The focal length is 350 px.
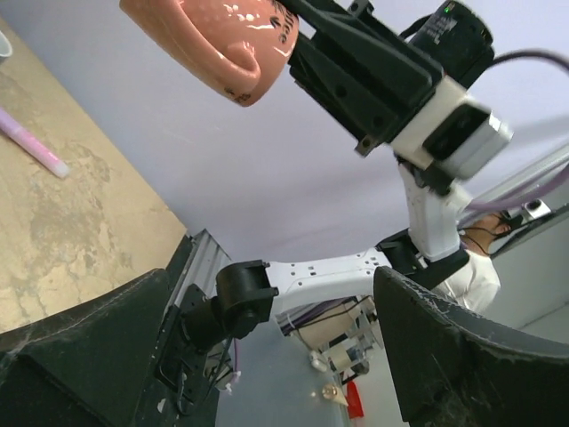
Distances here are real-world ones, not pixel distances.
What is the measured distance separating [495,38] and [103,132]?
756 millimetres

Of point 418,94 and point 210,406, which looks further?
point 210,406

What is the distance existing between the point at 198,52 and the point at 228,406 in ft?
1.620

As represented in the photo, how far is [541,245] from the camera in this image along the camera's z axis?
2.608 m

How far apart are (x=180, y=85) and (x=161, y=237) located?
288 millimetres

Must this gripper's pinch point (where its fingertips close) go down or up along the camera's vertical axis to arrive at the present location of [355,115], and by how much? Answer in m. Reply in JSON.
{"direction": "up", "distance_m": 0.094}

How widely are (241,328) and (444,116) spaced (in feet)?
1.172

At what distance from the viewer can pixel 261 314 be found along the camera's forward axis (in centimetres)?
46.9

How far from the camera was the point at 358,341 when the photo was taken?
95.3cm

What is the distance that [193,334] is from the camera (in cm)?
48.7

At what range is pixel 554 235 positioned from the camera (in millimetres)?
2585

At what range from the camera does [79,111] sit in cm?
61.1

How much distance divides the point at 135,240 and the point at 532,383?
1.856 feet

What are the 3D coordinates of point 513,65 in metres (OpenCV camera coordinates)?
(0.437, -0.294, 0.665)

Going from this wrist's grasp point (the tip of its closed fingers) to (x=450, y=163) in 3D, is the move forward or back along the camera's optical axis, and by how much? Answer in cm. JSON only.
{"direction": "forward", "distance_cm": 6.7}

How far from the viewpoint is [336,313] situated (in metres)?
0.871

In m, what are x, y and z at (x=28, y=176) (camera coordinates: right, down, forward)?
(-0.323, -0.049, 0.423)

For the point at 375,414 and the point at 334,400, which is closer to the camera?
the point at 334,400

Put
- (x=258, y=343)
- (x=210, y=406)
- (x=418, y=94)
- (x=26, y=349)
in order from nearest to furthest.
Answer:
(x=26, y=349) → (x=418, y=94) → (x=210, y=406) → (x=258, y=343)

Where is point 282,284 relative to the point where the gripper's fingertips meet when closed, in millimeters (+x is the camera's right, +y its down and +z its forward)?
(-1, 68, 326)

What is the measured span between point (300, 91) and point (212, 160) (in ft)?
0.736

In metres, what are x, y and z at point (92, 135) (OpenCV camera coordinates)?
(-0.347, -0.143, 0.606)

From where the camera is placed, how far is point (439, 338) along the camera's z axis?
8.5 centimetres

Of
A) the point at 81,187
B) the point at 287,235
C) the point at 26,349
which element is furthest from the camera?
the point at 287,235

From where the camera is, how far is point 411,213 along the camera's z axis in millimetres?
475

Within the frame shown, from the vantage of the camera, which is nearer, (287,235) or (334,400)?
(287,235)

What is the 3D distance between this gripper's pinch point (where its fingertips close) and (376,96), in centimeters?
14.9
